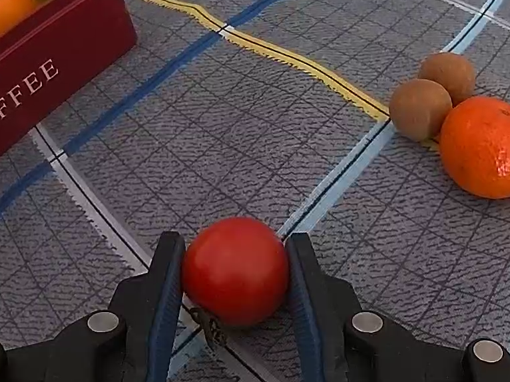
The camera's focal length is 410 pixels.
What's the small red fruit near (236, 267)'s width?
Approx. 1.2in.
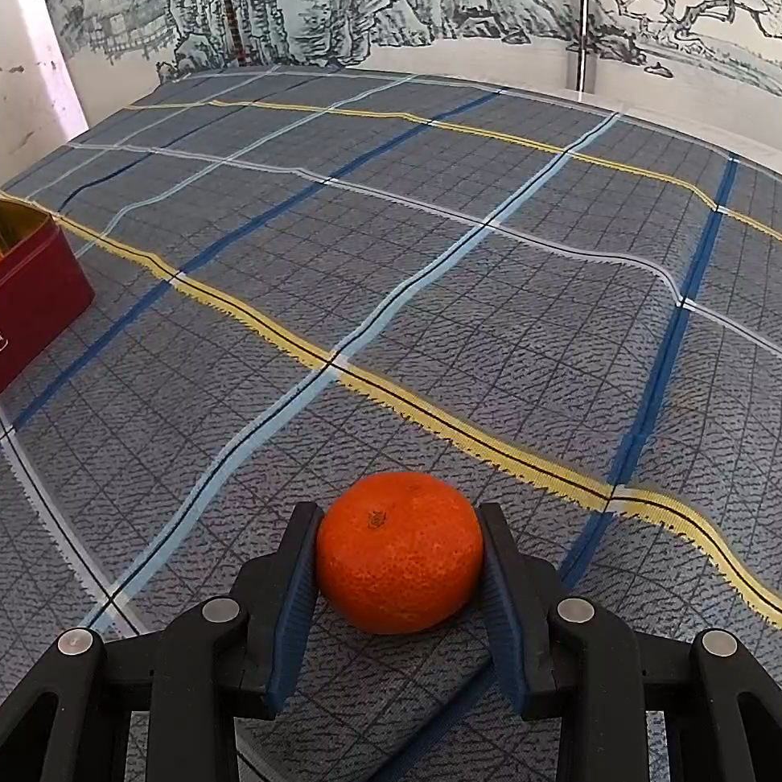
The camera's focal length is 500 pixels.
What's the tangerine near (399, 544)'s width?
Approx. 1.4in.
